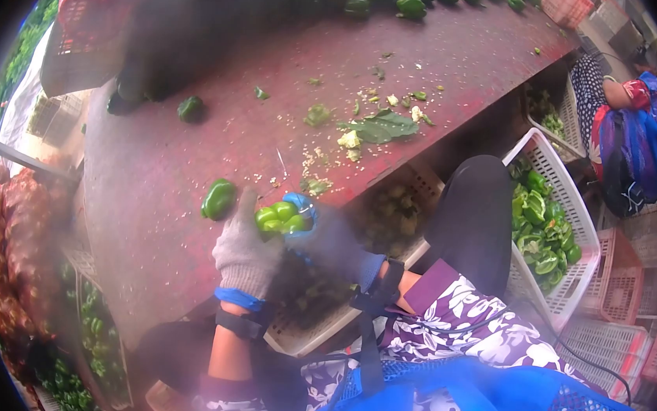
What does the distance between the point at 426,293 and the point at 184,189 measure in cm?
48.3

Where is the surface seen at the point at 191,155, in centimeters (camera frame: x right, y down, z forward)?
(-30.1, -11.0, 46.0)

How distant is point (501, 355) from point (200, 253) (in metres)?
0.50

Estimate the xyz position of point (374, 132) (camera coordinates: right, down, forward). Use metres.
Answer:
(0.083, -0.135, 0.425)

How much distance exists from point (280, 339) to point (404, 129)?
506mm

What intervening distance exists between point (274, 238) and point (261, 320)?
12.4cm

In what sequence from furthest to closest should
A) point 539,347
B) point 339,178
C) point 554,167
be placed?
point 554,167 → point 339,178 → point 539,347

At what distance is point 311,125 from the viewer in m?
0.43

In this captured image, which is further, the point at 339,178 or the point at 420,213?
the point at 420,213

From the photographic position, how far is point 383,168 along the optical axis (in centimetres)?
40.9

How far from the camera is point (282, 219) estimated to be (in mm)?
336

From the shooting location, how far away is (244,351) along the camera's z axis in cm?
27.2

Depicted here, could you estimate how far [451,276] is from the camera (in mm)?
264

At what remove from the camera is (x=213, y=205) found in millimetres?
403

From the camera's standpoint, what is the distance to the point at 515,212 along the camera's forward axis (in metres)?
0.54

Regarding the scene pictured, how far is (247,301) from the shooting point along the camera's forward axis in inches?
11.26

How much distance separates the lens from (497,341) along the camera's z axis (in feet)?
0.65

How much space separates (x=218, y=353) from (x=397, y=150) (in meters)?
0.43

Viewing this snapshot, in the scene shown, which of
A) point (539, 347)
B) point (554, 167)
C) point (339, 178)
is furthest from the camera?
point (554, 167)

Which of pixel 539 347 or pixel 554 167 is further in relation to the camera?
pixel 554 167

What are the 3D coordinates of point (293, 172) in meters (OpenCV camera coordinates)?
(-0.063, -0.058, 0.426)

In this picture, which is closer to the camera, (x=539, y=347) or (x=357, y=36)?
(x=539, y=347)

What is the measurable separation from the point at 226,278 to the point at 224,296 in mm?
28
